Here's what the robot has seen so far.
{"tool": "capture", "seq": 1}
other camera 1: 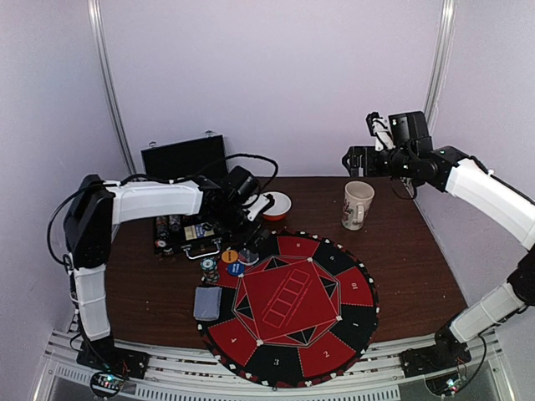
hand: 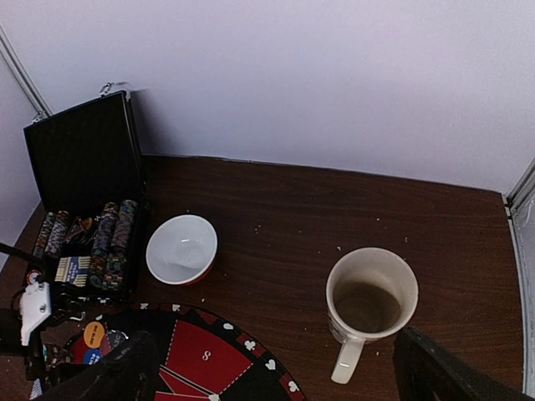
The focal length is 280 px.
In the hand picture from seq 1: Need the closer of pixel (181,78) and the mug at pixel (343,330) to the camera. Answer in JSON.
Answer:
{"result": "mug at pixel (343,330)"}
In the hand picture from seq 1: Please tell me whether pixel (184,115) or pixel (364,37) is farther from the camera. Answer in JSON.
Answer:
{"result": "pixel (184,115)"}
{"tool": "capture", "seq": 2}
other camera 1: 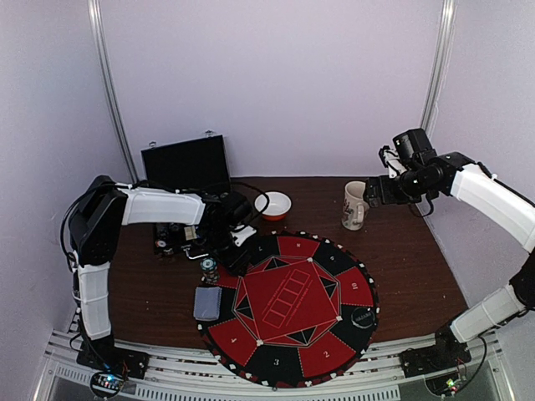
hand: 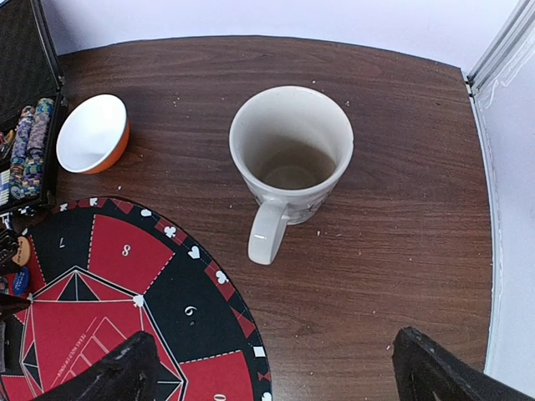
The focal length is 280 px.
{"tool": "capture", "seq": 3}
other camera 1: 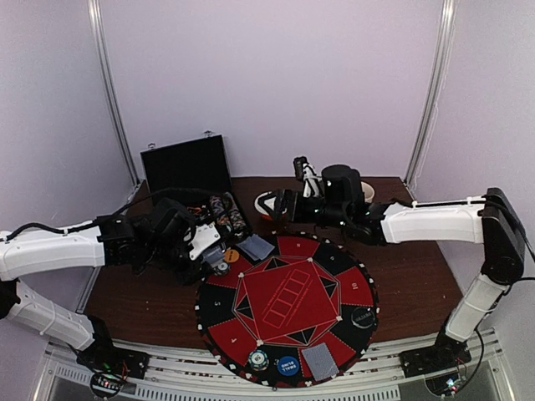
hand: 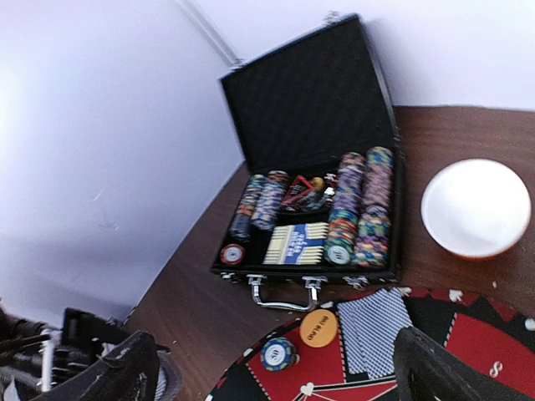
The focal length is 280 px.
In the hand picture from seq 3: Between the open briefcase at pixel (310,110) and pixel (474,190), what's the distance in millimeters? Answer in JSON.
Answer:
{"result_mm": 288}
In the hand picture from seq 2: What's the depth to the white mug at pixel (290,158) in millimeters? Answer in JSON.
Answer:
{"result_mm": 316}
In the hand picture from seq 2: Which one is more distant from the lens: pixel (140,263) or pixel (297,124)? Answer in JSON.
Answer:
{"result": "pixel (140,263)"}
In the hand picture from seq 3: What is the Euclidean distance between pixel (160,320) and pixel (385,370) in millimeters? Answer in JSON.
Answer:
{"result_mm": 434}
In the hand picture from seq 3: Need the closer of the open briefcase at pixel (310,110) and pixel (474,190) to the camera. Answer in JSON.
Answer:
{"result": "pixel (474,190)"}
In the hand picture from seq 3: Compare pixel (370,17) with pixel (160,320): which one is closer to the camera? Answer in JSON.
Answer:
{"result": "pixel (370,17)"}
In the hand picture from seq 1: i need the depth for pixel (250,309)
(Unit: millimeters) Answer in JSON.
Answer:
{"result_mm": 389}
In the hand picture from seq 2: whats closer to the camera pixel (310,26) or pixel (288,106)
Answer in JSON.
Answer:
{"result": "pixel (288,106)"}
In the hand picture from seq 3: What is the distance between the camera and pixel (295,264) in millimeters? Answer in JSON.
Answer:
{"result_mm": 364}
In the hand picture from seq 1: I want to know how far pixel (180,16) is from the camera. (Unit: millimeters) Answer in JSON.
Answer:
{"result_mm": 356}
